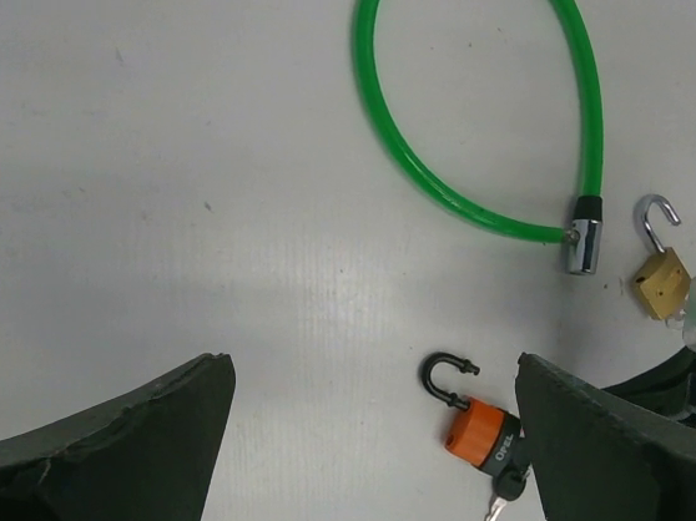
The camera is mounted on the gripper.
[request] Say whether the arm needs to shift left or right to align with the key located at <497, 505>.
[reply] Right.
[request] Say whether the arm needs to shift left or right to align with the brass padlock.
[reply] Right.
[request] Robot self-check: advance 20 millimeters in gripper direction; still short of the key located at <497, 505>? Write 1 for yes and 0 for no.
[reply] 1
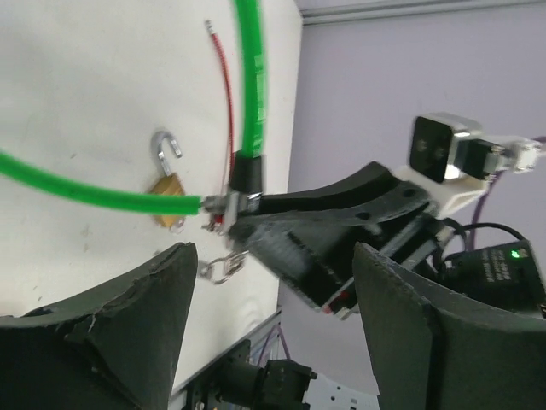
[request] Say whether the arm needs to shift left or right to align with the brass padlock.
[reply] Left.
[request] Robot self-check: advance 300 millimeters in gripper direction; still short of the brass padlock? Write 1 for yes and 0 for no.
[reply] 0
